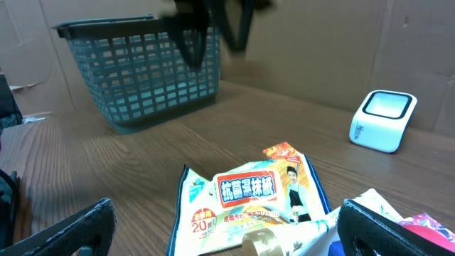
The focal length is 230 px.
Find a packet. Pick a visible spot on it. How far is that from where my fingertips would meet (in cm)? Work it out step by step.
Where the fingertips would meet: at (225, 211), depth ≈ 9.5 cm
Packet: at (236, 205), depth ≈ 30.5 cm
Ahead = object depth - fingertip depth = 30.5 - 9.5 = 21.0 cm
Right of the fingertips ≈ 1.5 cm
Down from the fingertips ≈ 6.9 cm
Total distance = sqrt(ahead^2 + right^2 + down^2) = sqrt(21.0^2 + 1.5^2 + 6.9^2) = 22.2 cm
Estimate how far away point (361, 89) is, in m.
0.605
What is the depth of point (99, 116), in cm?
76.2
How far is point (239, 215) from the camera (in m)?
0.299
